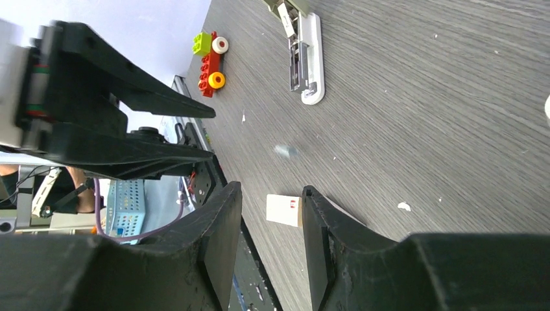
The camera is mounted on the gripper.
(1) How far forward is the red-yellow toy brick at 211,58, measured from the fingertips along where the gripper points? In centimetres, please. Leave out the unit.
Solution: 36.8
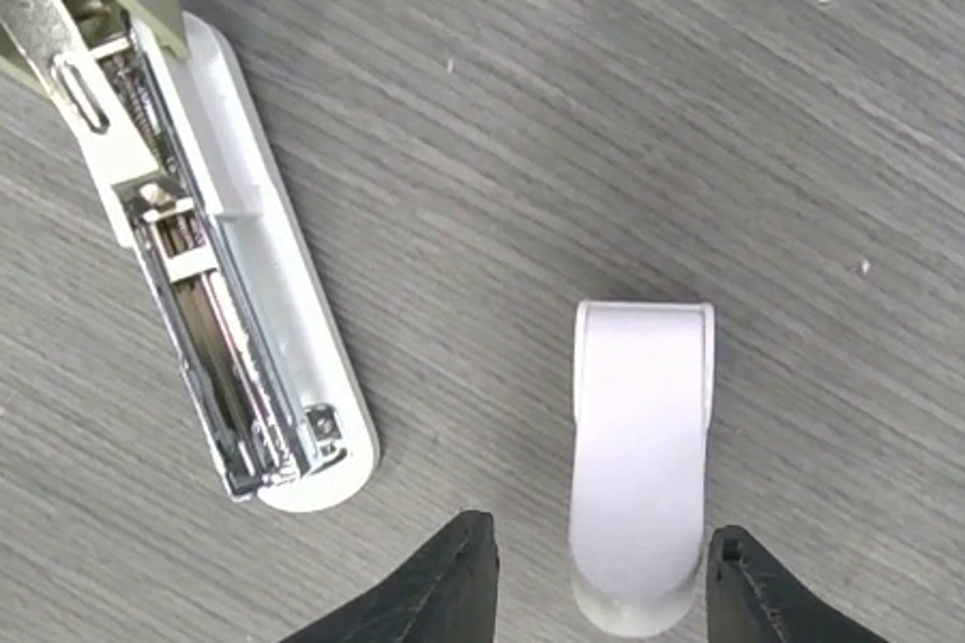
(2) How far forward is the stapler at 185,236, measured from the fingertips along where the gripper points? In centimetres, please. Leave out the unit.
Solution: 5.9
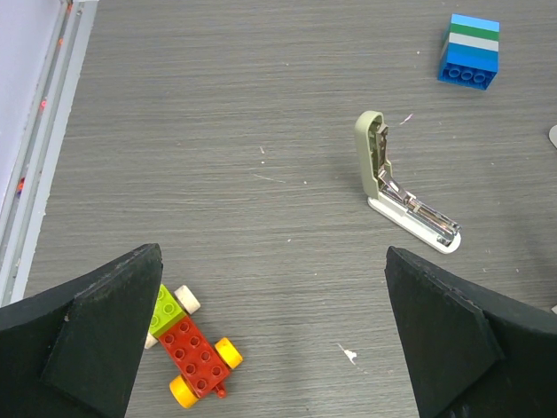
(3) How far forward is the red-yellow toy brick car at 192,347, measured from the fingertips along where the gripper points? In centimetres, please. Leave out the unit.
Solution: 3.7
